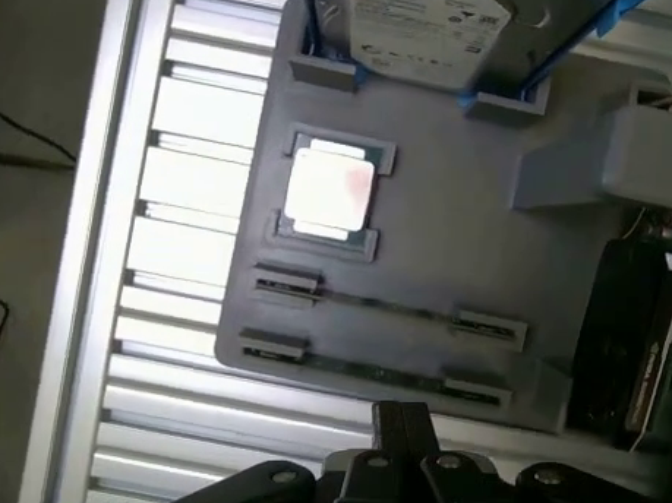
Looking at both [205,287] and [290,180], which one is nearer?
[290,180]

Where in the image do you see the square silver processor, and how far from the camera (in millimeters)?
(330, 190), 301 millimeters

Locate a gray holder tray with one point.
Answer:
[475,211]

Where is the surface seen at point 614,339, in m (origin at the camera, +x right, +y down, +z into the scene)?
(0.129, 0.041, 0.262)

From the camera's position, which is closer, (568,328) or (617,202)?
(617,202)

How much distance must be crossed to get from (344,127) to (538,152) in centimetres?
10.2

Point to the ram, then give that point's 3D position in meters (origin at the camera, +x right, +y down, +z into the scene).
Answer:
[365,372], at (0.016, 0.066, 0.316)

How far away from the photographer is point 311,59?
274 millimetres

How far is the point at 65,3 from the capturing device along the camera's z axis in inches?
45.20

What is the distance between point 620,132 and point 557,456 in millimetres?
220

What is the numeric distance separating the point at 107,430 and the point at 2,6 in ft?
3.75

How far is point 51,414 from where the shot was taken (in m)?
0.33

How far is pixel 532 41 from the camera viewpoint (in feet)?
0.72

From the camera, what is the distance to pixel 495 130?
310 mm

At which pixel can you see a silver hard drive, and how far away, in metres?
(453, 10), 0.207 metres

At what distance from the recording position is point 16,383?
1.25m

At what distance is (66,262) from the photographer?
327mm

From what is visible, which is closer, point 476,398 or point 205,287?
point 476,398

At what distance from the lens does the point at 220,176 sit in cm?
32.4

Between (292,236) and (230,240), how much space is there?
0.131 ft

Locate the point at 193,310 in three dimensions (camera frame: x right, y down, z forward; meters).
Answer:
(-0.080, 0.033, 0.328)
